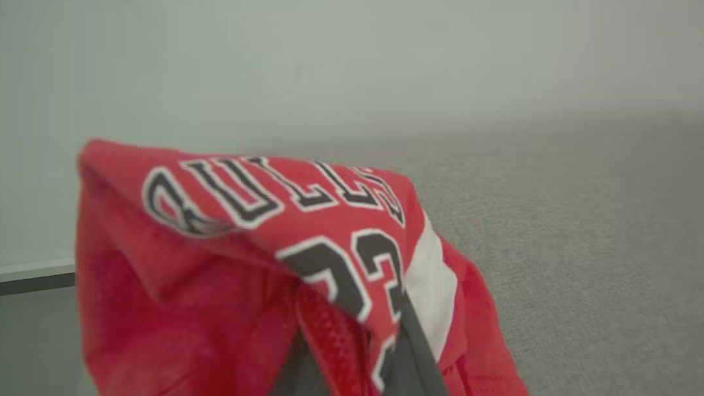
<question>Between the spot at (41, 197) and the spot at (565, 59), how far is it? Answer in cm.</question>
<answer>Roughly 67.2 cm in a straight line.</answer>
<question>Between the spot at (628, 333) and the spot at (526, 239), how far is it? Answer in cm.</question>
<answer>Roughly 6.3 cm in a straight line.</answer>
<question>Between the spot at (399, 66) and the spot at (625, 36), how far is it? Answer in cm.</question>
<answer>Roughly 27.4 cm in a straight line.</answer>
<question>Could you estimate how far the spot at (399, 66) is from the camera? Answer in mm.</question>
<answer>Maybe 360 mm.</answer>
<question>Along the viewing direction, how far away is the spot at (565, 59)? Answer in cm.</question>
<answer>Close to 37.8 cm.</answer>
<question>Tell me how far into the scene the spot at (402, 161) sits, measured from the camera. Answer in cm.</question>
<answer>The spot at (402, 161) sits about 24.0 cm away.</answer>
